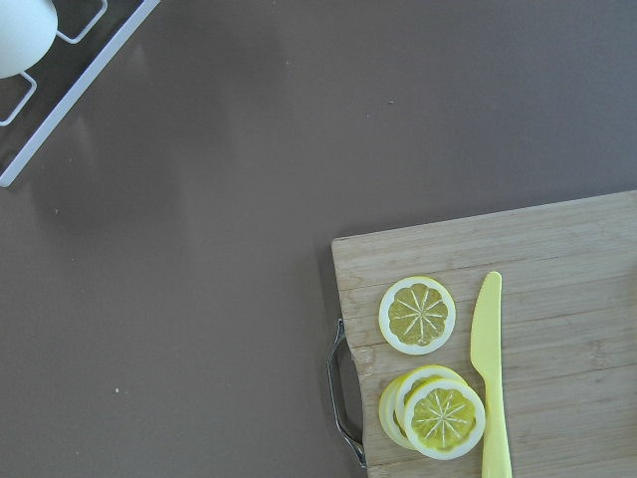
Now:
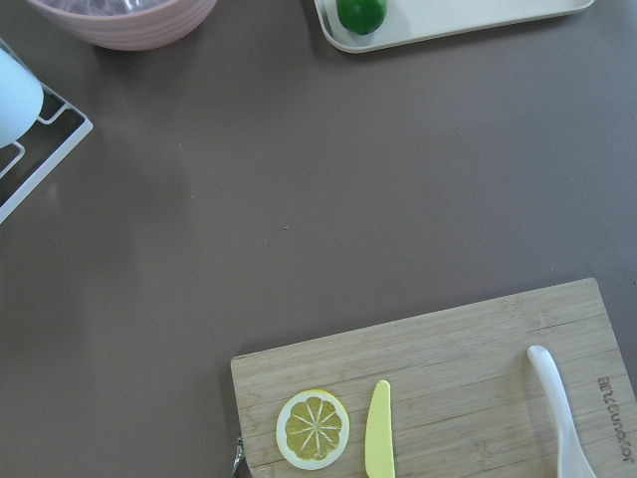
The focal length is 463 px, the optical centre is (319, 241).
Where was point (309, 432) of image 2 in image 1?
[413, 318]
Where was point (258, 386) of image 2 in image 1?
[360, 269]
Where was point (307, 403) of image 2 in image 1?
[411, 289]
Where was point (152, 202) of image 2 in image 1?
[246, 68]
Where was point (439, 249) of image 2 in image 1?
[565, 133]
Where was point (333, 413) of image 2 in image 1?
[439, 301]
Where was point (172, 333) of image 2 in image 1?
[269, 210]
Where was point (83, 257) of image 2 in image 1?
[174, 126]
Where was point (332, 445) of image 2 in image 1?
[437, 333]
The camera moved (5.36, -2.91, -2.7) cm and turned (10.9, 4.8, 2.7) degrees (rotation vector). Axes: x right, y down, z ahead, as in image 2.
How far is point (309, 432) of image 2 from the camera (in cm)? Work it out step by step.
In image 1: (413, 318)
Lens distortion: small
With the camera's turn undone = (413, 318) rotated by (-10.9, -4.8, -2.7) degrees = (383, 407)
Shift in x = 383 - 309 = 74 px
Pixels from centre = 383 - 319 = 64 px
Depth = (focal length * move right - pixels from centre * move ahead) / shift = (463 * 5.36 - 64 * (-2.7)) / 74 = (2481.68 - (-172.8)) / 74 = 2654.48 / 74 = 35.9 cm
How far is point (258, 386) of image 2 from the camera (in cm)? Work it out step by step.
In image 1: (360, 269)
Lens distortion: small
With the camera's turn undone = (360, 269) rotated by (-10.9, -4.8, -2.7) degrees = (325, 358)
Shift in x = 325 - 258 = 67 px
Pixels from centre = 325 - 319 = 6 px
Depth = (focal length * move right - pixels from centre * move ahead) / shift = (463 * 5.36 - 6 * (-2.7)) / 67 = (2481.68 - (-16.2)) / 67 = 2497.88 / 67 = 37.3 cm
